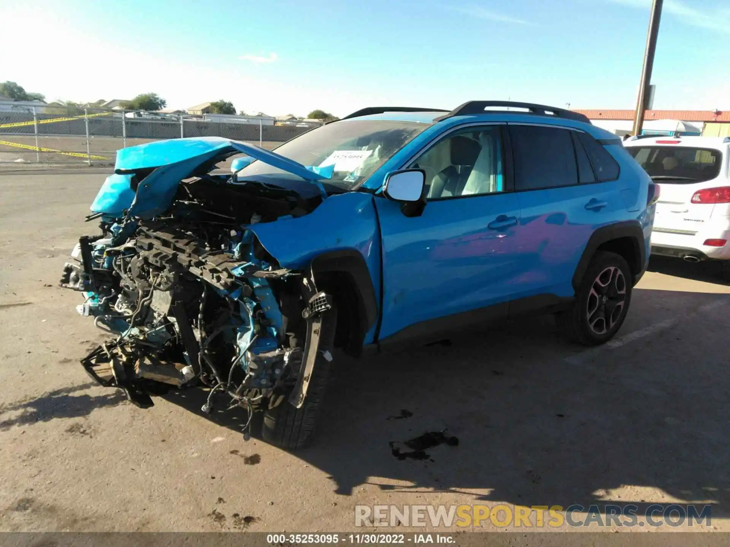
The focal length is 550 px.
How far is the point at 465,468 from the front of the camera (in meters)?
3.13

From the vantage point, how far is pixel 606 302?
4980 mm

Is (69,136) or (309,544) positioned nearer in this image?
(309,544)

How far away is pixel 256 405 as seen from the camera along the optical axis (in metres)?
2.90

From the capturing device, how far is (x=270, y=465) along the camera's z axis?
309 cm

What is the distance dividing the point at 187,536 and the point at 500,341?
3371 mm

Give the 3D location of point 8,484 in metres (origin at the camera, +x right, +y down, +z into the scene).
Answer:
(-1.83, 1.08, 2.80)

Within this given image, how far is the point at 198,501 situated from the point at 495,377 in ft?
8.13

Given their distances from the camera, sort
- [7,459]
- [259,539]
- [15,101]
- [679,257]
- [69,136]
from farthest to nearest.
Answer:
[15,101]
[69,136]
[679,257]
[7,459]
[259,539]

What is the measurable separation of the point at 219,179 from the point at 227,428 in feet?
5.17

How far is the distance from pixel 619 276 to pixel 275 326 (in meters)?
3.54

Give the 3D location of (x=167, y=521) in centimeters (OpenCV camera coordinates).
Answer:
(-94, 119, 261)

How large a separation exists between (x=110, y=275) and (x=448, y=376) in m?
2.58

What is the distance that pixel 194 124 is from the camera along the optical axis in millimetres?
23203

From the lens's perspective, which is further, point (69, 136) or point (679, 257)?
point (69, 136)

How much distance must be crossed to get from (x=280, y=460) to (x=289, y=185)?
166cm

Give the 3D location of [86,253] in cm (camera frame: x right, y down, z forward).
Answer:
(-187, -13, 365)

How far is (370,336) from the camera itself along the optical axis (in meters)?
3.36

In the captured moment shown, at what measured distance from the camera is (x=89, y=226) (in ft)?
29.4

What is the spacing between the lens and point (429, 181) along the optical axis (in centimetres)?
373

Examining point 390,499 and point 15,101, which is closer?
point 390,499

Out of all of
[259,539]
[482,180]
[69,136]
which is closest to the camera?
[259,539]

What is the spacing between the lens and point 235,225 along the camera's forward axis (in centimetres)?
310
